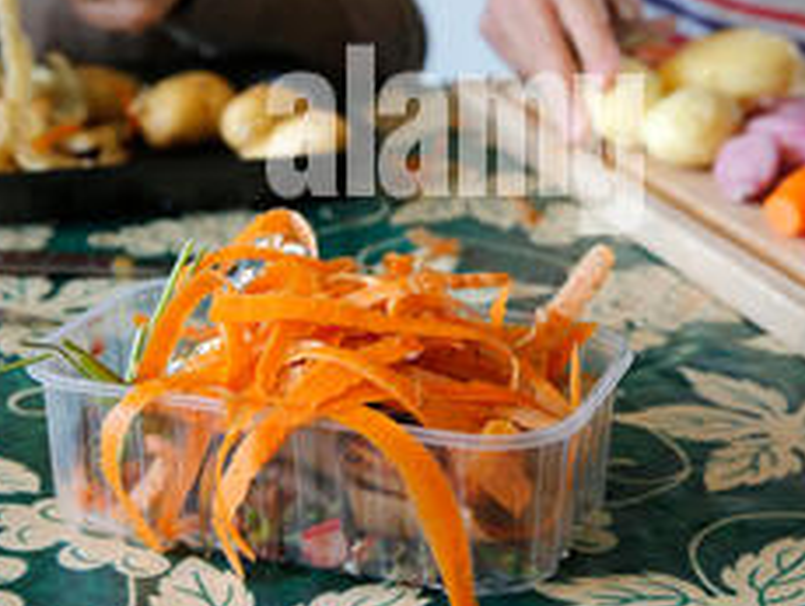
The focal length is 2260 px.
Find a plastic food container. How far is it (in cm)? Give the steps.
Pixel: (330, 474)
Edges: (50, 439), (596, 502)
Size in pixels = sqrt((596 - 50)^2 + (502 - 439)^2) = 550 px
Physical size ≈ 17.9 cm
Depth = focal length * physical size / size in pixels = 2260 * 17.9 / 550 = 73.6 cm
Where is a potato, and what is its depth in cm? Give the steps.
Pixel: (736, 64)
Edges: (659, 68), (799, 64)
Size in pixels = sqrt((799 - 659)^2 + (68 - 64)^2) = 140 px
Physical size ≈ 7.0 cm
Depth = focal length * physical size / size in pixels = 2260 * 7.0 / 140 = 113.0 cm
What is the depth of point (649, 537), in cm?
76.4
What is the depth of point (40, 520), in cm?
76.7
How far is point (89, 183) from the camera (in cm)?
101.2
